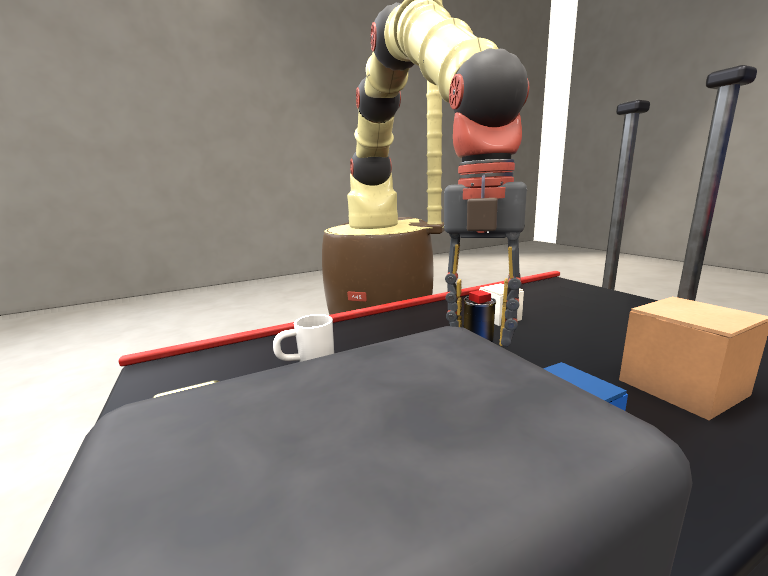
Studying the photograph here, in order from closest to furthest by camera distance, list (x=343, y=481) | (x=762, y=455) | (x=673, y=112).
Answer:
(x=343, y=481)
(x=762, y=455)
(x=673, y=112)

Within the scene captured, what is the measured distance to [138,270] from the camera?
4.393m

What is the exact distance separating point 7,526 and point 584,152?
7.417 m

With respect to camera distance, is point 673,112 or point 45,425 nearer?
point 45,425

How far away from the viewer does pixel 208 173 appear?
4.481 metres

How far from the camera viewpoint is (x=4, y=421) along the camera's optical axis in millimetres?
2025

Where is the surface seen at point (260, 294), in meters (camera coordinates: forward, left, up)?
(4.308, 1.505, -0.079)

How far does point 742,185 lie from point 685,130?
3.295 ft

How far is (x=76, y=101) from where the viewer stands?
3795mm

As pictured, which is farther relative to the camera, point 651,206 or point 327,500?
point 651,206

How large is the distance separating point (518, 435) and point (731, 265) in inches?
242.25

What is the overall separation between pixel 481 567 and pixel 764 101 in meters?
6.197

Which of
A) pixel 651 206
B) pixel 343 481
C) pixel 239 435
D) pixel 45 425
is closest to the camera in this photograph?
pixel 343 481

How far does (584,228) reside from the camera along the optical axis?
618.8 cm

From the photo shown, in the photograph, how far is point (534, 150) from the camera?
672.3cm

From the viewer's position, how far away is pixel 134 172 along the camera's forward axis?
4.152m

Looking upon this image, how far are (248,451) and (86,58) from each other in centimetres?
536.9

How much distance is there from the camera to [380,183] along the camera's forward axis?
110.2cm

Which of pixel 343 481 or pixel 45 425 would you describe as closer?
pixel 343 481

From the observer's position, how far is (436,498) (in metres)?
0.128

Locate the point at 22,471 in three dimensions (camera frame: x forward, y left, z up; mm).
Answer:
(1642, 1680, -853)

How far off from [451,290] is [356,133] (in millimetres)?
713

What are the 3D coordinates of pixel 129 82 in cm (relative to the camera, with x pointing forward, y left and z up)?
(394.8, 284.3, 229.6)
